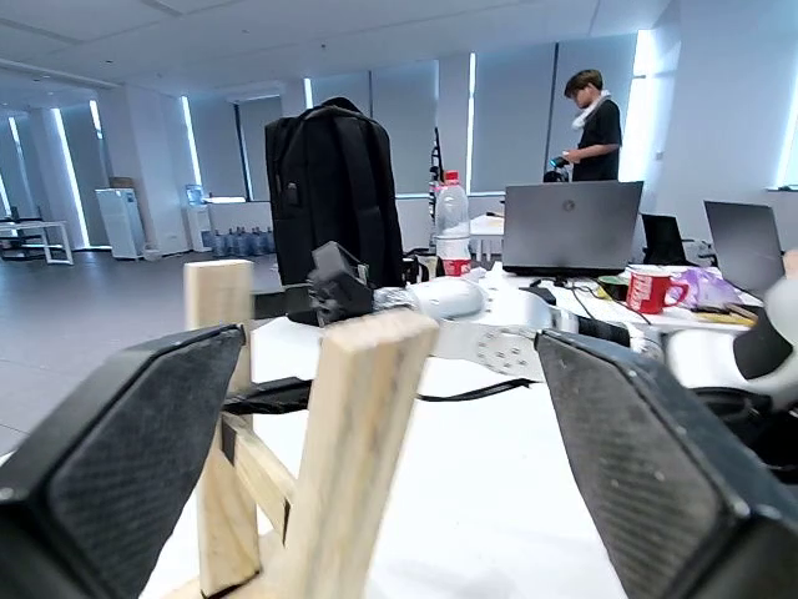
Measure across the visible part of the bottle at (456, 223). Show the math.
Actual size ~ 7.9 cm
Endpoints: (435, 224), (468, 223)
Size in the image = sqrt((468 - 435)**2 + (224 - 223)**2) = 33 px
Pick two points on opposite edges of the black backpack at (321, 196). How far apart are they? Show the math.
Actual size ~ 25.6 cm
Endpoints: (270, 202), (393, 188)
Size in the image = sqrt((393 - 270)**2 + (202 - 188)**2) = 124 px
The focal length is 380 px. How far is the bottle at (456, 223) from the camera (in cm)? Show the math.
Depth = focal length * actual size / size in the image = 380 * 7.9 / 33 = 91.0 cm
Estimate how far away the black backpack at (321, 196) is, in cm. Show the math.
Depth = focal length * actual size / size in the image = 380 * 25.6 / 124 = 78.5 cm
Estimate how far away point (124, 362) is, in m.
0.065
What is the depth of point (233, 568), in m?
0.253
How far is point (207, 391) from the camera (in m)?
0.082
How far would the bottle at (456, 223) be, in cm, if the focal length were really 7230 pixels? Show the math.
Depth = focal length * actual size / size in the image = 7230 * 7.9 / 33 = 1730.8 cm
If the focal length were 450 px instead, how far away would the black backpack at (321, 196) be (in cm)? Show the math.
Depth = focal length * actual size / size in the image = 450 * 25.6 / 124 = 92.9 cm
